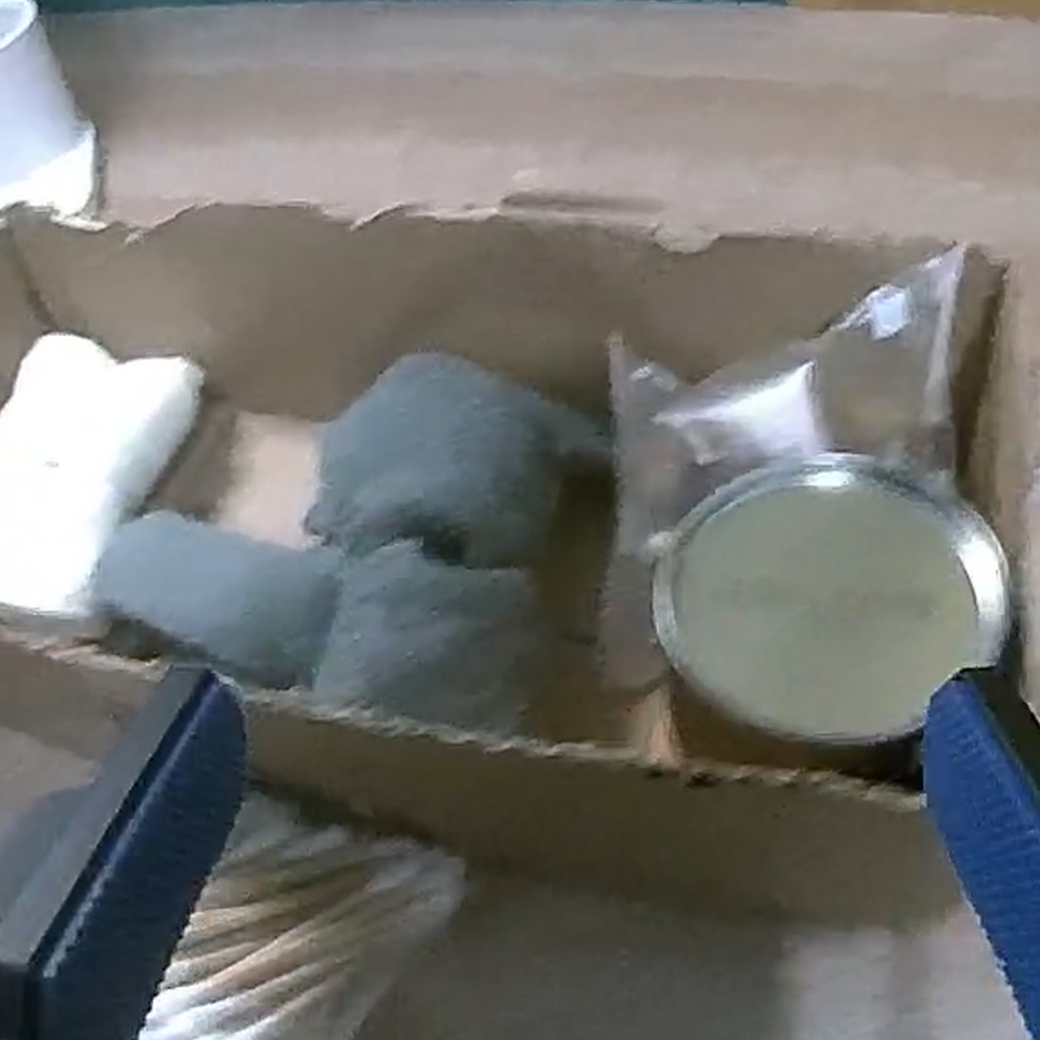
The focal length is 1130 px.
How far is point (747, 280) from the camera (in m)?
0.235
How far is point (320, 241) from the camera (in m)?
0.255
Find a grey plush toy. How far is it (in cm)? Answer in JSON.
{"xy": [451, 457], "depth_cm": 22.5}
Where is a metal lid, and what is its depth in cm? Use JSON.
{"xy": [816, 597], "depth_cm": 16.9}
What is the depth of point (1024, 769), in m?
0.091
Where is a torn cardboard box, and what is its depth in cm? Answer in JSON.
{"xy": [289, 309], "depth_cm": 26.9}
